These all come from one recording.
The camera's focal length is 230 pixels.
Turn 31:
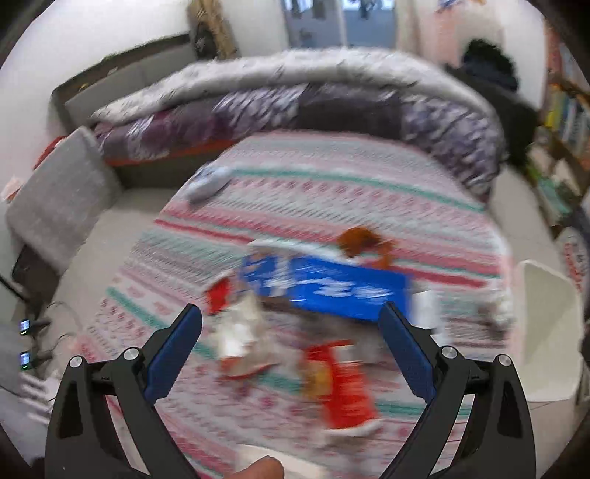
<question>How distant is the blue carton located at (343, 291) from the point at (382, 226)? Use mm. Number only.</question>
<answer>153</answer>
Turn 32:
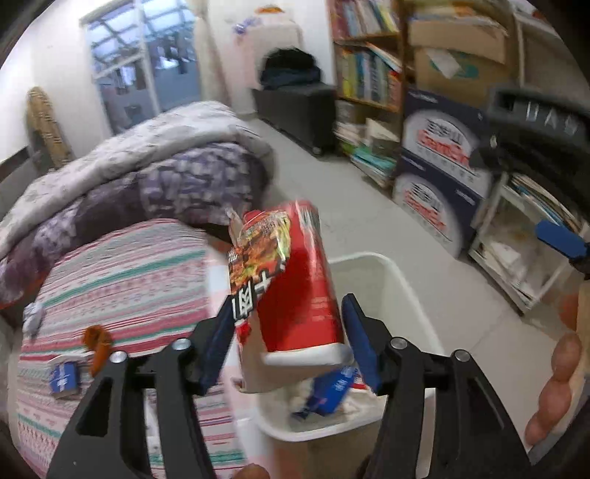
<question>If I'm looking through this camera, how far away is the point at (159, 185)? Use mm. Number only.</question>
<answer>475</answer>
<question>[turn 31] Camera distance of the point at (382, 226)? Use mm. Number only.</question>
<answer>296</answer>
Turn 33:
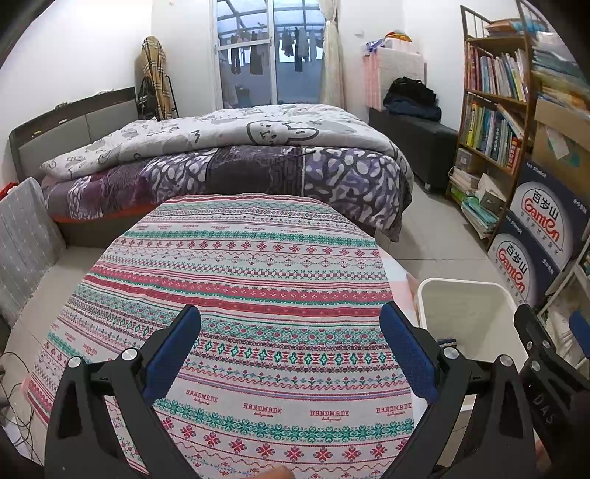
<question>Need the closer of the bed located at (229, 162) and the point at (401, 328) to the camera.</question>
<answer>point at (401, 328)</answer>
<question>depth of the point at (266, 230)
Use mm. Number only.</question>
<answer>428</answer>
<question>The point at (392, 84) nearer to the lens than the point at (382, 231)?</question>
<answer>no</answer>
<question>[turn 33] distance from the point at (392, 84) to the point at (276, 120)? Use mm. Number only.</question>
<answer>1471</answer>
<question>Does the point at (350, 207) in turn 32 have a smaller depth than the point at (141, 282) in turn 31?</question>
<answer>no</answer>
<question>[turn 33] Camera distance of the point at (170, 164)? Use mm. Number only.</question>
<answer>605</answer>
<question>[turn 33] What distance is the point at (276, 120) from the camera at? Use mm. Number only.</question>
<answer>648</answer>
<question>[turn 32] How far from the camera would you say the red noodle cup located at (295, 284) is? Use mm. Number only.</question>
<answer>98</answer>
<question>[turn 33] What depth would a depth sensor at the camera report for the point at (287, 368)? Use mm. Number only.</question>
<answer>232</answer>
